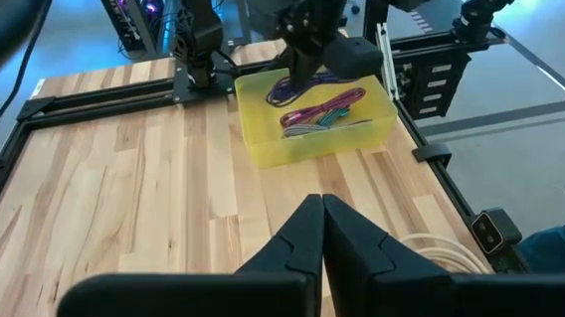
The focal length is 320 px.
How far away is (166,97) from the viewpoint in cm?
68.2

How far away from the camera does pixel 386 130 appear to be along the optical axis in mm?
534

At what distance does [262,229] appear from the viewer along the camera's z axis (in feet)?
1.57

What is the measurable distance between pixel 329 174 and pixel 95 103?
0.53m

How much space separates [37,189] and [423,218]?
64.3 centimetres

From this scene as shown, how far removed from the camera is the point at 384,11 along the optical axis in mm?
607

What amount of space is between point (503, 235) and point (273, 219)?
0.998ft

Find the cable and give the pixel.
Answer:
(287, 91)

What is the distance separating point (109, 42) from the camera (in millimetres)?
2682

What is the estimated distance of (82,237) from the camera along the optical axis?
49.8 cm

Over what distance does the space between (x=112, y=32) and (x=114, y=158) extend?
268.6 centimetres

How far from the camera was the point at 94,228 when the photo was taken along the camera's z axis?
50.8 cm

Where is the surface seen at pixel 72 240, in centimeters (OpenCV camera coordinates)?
(-31.9, 12.5, 49.7)

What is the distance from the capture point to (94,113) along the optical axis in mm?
676

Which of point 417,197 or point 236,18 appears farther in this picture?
point 236,18

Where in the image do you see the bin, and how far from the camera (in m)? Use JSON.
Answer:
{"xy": [311, 143], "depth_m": 0.526}

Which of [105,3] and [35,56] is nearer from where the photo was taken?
[105,3]

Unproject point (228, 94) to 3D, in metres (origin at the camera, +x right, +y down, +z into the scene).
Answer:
(-0.115, -0.136, 0.691)

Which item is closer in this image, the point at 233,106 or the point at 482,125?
the point at 233,106
